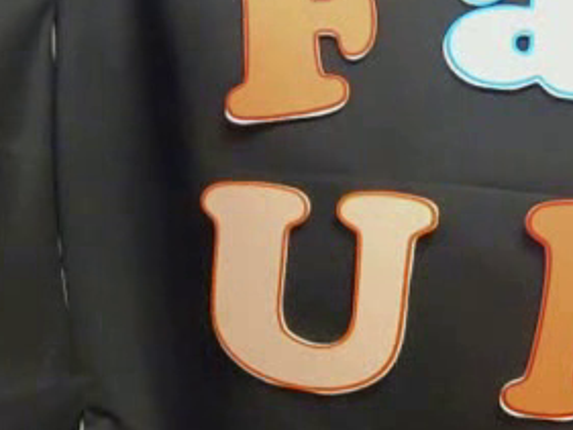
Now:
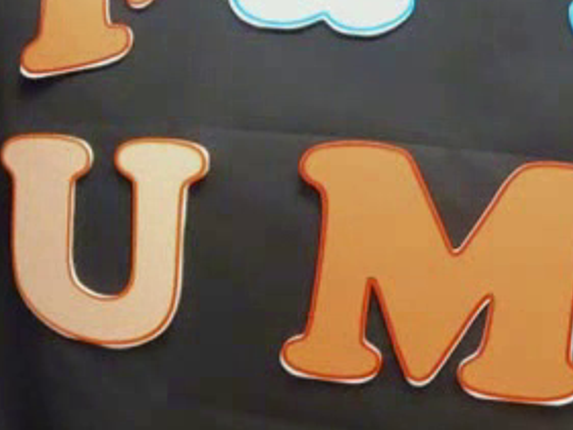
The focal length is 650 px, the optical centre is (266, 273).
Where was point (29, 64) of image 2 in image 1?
[235, 109]
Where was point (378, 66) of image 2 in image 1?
out of view
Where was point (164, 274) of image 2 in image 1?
[387, 322]
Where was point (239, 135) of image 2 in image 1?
[459, 189]
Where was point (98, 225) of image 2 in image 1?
[314, 274]
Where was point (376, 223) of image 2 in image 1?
out of view
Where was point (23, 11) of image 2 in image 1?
[221, 53]
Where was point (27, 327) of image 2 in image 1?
[220, 374]
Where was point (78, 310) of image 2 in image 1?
[287, 358]
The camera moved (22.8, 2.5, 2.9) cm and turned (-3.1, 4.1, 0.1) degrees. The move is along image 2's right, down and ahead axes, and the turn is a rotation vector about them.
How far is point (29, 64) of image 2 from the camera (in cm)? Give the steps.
Same point in image 1: (235, 109)
Lens distortion: too large to triangulate
Depth ≈ 84.2 cm
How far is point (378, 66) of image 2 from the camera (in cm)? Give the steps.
Same point in image 1: out of view, so can't triangulate
Depth ≈ 73.5 cm
